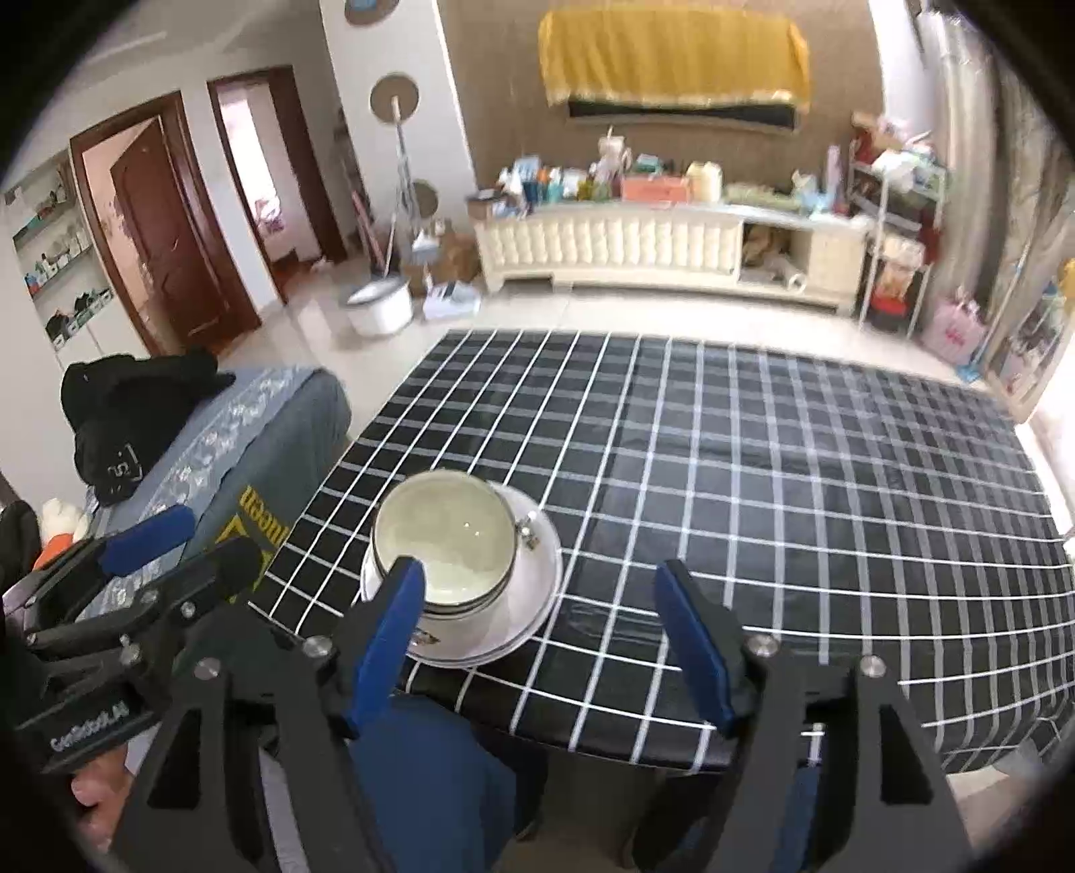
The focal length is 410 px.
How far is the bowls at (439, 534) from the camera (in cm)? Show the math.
Real span ≈ 10.2 cm
Opposite edges: (389, 492), (503, 587)
Apparent span = √((503 - 389)² + (587 - 492)²) = 148 px
Depth = focal length · real span / apparent span = 410 · 10.2 / 148 = 28.3 cm
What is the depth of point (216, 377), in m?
0.777
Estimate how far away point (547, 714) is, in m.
0.277
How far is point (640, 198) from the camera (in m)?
1.342
